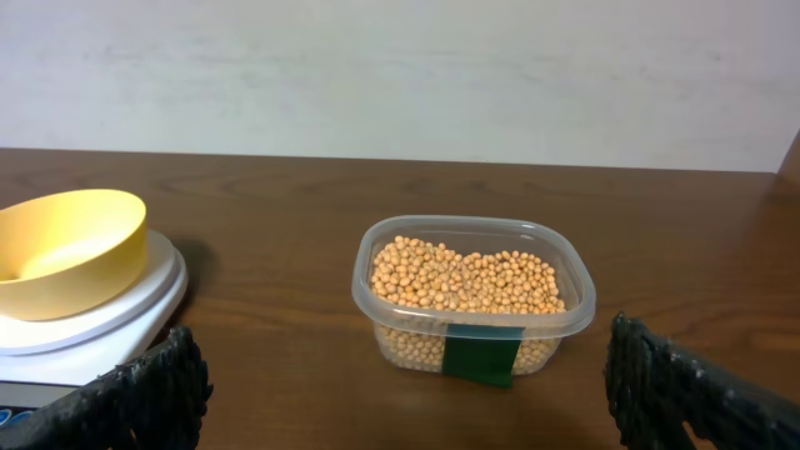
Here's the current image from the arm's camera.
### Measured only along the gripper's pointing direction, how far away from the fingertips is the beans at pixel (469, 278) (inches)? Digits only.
7.5

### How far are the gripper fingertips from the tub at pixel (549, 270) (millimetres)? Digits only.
249

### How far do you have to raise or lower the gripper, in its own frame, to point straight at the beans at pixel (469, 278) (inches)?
down by 3.7

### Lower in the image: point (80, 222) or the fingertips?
the fingertips

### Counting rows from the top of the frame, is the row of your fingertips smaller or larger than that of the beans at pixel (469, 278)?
larger

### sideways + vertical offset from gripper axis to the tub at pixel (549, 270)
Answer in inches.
right by 4.6, then down by 3.7

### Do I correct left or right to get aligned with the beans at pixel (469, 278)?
right

